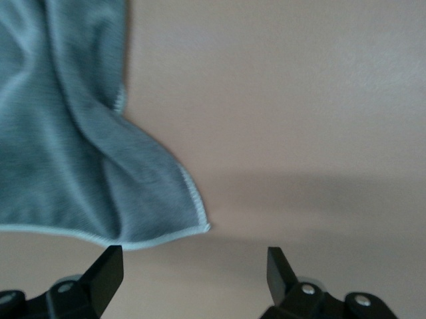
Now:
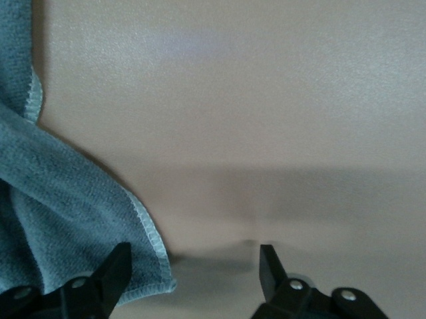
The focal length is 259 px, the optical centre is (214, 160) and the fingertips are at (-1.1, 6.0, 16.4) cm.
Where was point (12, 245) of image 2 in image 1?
[104, 196]
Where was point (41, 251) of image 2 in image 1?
[122, 200]
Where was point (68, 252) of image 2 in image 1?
[139, 202]
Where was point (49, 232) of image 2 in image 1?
[127, 188]
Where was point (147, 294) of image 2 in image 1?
[189, 233]
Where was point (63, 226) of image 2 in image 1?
[136, 186]
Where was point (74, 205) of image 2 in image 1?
[144, 171]
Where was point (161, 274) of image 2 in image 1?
[199, 220]
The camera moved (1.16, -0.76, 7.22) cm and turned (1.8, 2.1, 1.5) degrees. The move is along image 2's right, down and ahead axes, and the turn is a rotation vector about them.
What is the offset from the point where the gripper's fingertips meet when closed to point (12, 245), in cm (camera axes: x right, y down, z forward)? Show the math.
In image 1: (104, 196)
Lens distortion: small
Corrected for the turn = (104, 196) rotated by (-1.8, -2.1, -1.5) degrees = (93, 208)
Parallax in x = 93 - 12 = 81 px
Pixels from centre = 93 - 214 = -121 px
Depth = (focal length · move right - pixels from centre · move ahead) / parallax = (259 · 1.16 - (-121) · 7.22) / 81 = (300.44 - (-873.62)) / 81 = 1174.06 / 81 = 14.5 cm
Right of the camera ≈ -11.5 cm
Down from the camera ≈ 4.8 cm
Offset = (right, down, depth) - fingertips = (-11.5, 4.8, 14.5) - (-1.1, 6.0, 16.4) = (-10.4, -1.2, -1.9) cm
Between the fingers? no
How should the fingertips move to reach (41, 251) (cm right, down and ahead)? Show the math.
In image 1: (122, 200)
Lens distortion: small
Corrected for the turn = (122, 200) rotated by (-1.8, -2.1, -1.5) degrees = (112, 212)
Parallax in x = 112 - 41 = 71 px
Pixels from centre = 112 - 214 = -102 px
Depth = (focal length · move right - pixels from centre · move ahead) / parallax = (259 · 1.16 - (-102) · 7.22) / 71 = (300.44 - (-736.44)) / 71 = 1036.88 / 71 = 14.6 cm
Right of the camera ≈ -9.9 cm
Down from the camera ≈ 5.2 cm
Offset = (right, down, depth) - fingertips = (-9.9, 5.2, 14.6) - (-1.1, 6.0, 16.4) = (-8.8, -0.8, -1.8) cm
Between the fingers? no
